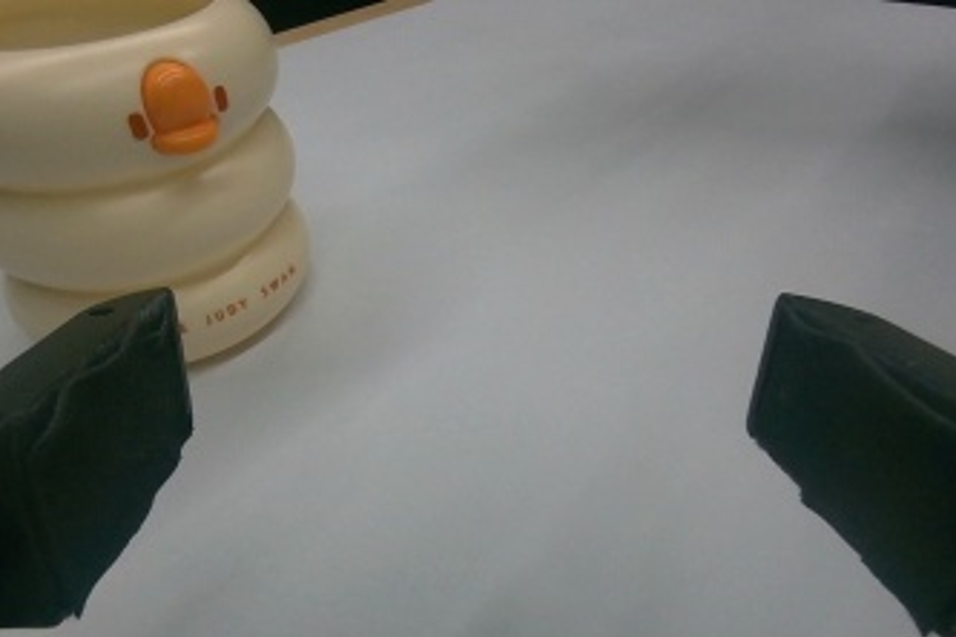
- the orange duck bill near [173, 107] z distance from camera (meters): 0.15
